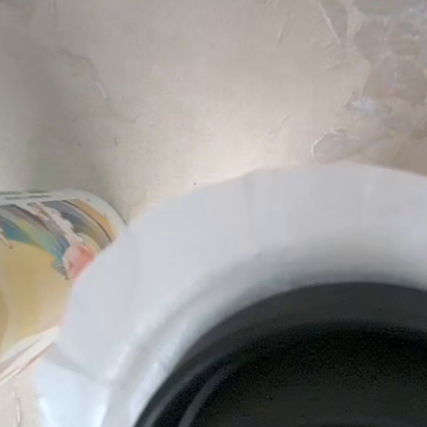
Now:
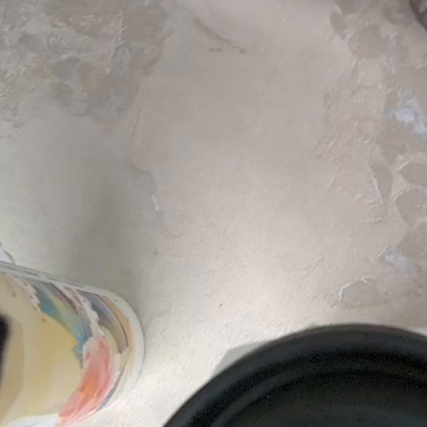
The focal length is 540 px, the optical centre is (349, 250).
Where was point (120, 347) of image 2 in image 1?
[103, 244]
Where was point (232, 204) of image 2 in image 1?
[181, 75]
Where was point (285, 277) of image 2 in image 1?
[252, 143]
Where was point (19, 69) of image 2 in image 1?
out of view
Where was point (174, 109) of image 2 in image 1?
out of view
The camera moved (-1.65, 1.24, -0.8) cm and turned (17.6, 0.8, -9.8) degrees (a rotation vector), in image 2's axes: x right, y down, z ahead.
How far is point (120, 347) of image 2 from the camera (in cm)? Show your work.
Same point in image 1: (103, 244)
Lens distortion: small, but non-square pixels can throw off triangulation
Depth by eye ≈ 24.8 cm
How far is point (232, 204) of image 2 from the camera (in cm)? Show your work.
Same point in image 1: (181, 75)
Lens distortion: small, but non-square pixels can throw off triangulation
Depth by eye ≈ 28.1 cm
